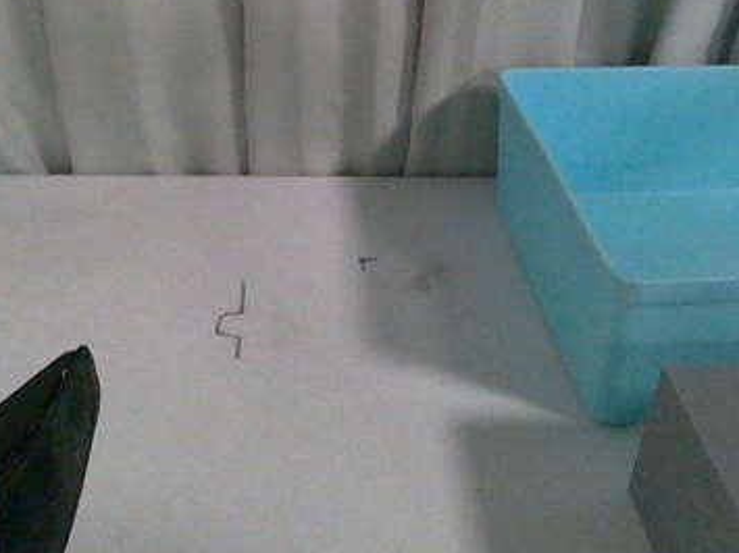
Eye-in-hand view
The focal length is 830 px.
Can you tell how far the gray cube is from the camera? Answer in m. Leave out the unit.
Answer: 0.311
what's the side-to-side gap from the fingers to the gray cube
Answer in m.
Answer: 0.130 to the right
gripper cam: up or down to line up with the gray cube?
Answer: down
